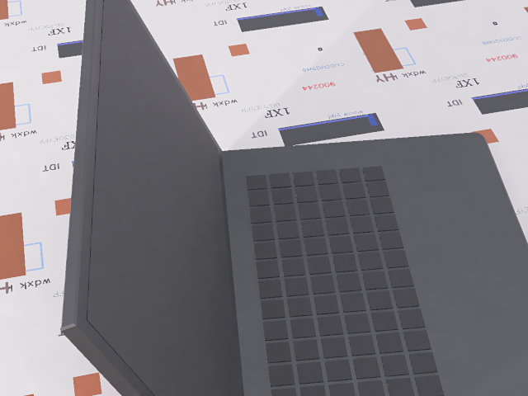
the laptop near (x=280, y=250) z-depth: 0.725 m
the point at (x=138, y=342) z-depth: 0.492 m
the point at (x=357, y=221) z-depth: 0.744 m
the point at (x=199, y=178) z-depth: 0.711 m
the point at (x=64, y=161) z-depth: 0.821 m
